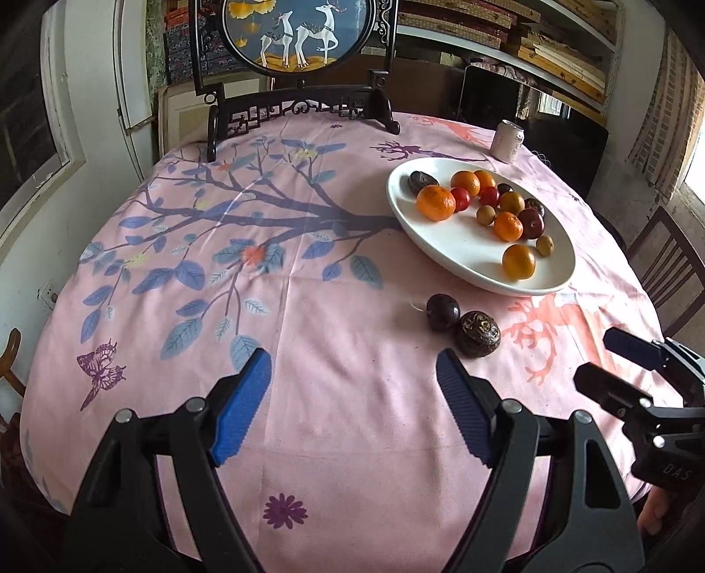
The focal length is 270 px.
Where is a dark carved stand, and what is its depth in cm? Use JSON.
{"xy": [231, 116], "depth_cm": 41.4}
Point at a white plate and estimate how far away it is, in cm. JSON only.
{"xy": [466, 247], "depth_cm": 27.4}
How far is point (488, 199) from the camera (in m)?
0.322
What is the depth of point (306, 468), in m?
0.137
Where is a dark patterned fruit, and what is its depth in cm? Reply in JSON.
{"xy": [441, 307], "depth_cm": 20.3}
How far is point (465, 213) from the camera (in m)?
0.315
